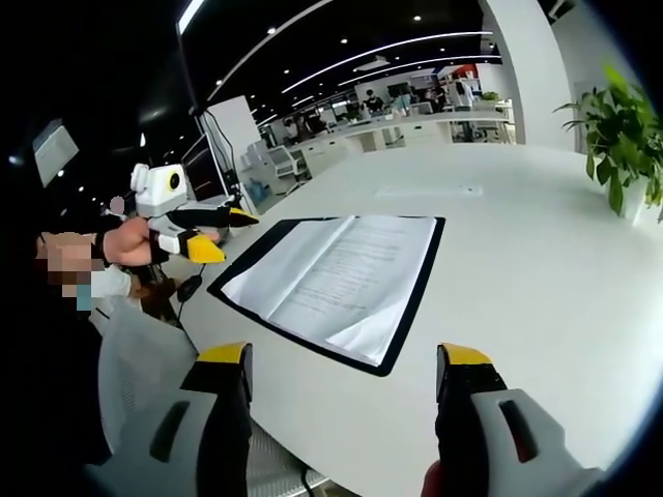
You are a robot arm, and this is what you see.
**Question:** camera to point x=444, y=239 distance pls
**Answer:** I'd estimate 34.2cm.

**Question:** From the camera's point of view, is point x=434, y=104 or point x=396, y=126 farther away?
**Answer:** point x=434, y=104

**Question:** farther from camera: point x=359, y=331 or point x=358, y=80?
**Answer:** The farther one is point x=358, y=80.

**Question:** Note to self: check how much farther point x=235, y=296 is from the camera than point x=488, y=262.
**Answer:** Point x=235, y=296 is farther by 13.7cm.

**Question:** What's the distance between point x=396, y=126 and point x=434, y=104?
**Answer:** Around 266.8cm.

